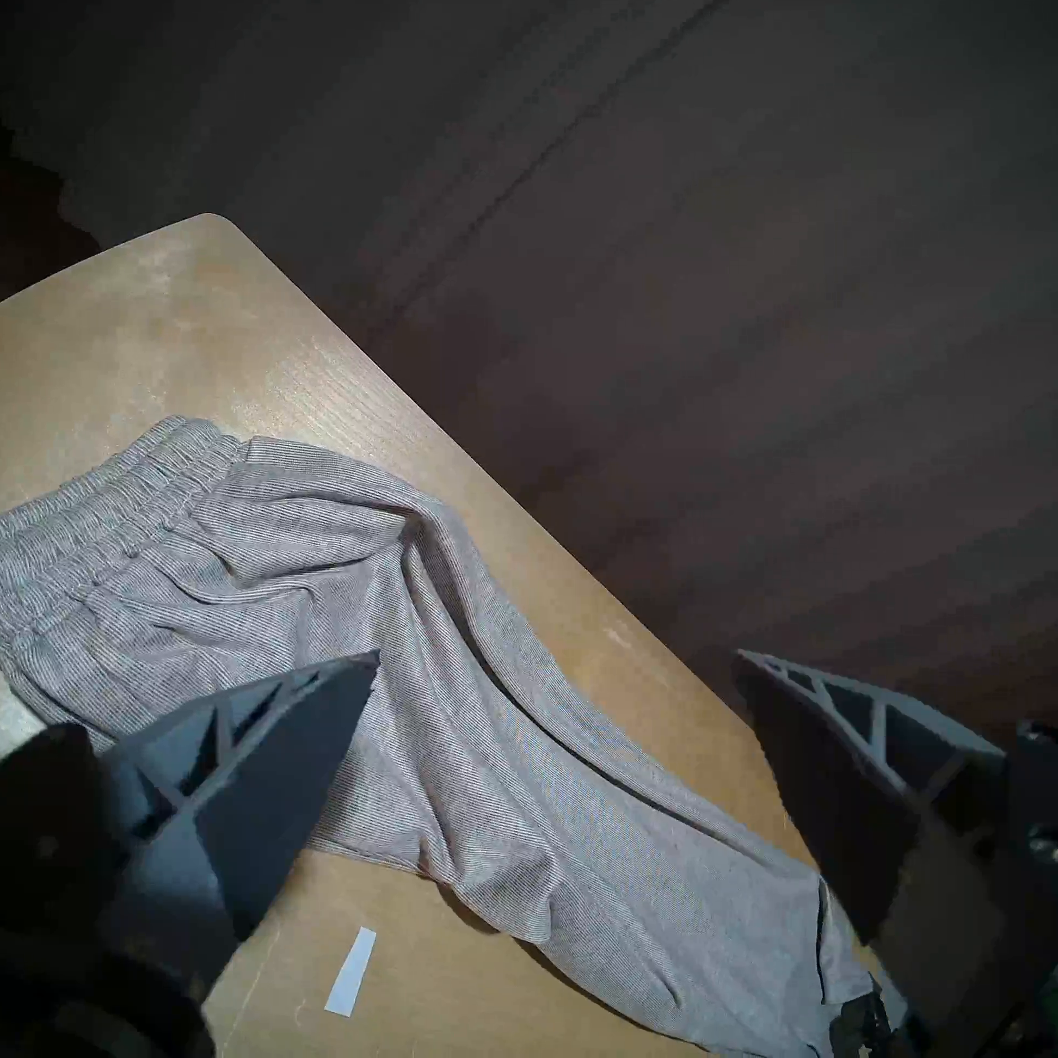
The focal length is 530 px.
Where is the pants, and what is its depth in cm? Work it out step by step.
Pixel: (478, 733)
Endpoints: (361, 858), (498, 588)
Size in pixels = √((498 - 361)² + (858 - 588)²) = 303 px
Actual size ≈ 17.3 cm
Distance = focal length × actual size / size in pixels = 530 × 17.3 / 303 = 30.3 cm
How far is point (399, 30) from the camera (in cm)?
63.9
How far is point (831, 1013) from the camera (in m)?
0.47
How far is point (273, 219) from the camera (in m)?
0.85
